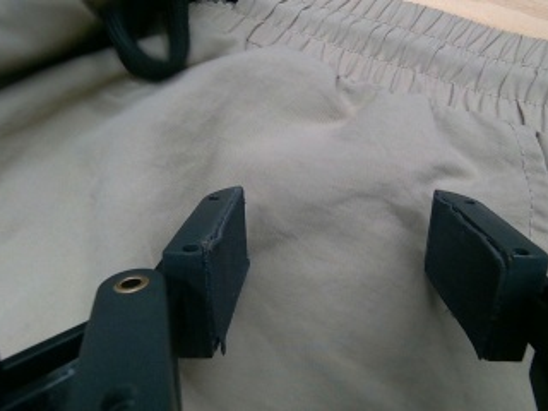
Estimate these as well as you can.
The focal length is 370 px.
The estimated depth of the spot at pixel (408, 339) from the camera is 9.7 centimeters.
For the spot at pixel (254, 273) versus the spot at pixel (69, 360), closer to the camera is the spot at pixel (69, 360).
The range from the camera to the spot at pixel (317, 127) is 15.9 centimeters.
